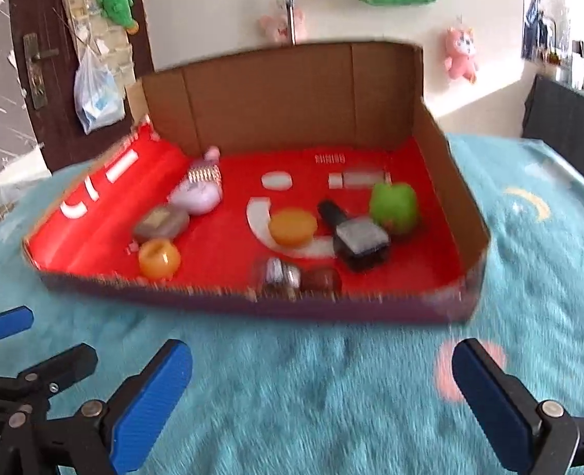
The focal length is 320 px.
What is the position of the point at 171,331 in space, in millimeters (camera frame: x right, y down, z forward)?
(-84, 64, 201)

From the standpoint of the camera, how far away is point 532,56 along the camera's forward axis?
994 millimetres

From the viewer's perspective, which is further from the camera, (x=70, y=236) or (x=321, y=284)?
(x=70, y=236)

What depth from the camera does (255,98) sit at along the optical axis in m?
0.361

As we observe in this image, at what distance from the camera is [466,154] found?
0.366 metres

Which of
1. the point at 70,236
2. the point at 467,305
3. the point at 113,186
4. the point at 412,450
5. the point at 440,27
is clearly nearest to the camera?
the point at 412,450

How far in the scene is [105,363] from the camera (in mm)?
183

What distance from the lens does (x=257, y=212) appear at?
0.292 metres

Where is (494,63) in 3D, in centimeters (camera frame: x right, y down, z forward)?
(90.1, -82.4, 107.0)

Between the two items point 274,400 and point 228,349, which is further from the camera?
point 228,349

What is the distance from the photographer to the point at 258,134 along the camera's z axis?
39.1 cm

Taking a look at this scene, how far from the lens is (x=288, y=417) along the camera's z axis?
0.147 metres

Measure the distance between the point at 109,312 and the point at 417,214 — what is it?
0.842 feet

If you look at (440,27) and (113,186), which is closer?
(113,186)

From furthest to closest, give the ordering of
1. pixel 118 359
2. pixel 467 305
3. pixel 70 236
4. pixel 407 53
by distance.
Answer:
pixel 407 53 > pixel 70 236 > pixel 118 359 > pixel 467 305

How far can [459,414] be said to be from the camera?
0.426 ft

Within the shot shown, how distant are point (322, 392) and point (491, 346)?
107 millimetres

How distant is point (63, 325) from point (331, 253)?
23.9 cm

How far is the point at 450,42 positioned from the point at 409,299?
4.451ft

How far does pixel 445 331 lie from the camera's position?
0.566ft

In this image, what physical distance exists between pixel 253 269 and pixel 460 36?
1.349 meters

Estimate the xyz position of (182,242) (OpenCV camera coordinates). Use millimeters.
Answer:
(-99, 4, 272)

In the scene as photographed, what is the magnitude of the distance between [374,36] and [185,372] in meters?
1.415
